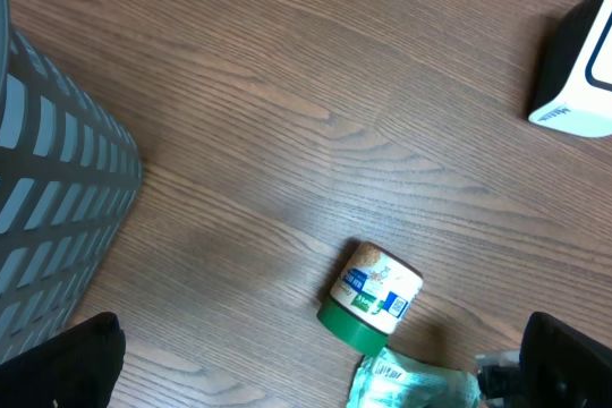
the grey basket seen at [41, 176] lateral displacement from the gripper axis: 112 millimeters left.
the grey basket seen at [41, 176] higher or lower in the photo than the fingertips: Higher.
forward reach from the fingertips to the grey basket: 75 millimeters.
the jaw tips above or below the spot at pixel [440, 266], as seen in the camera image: Below.
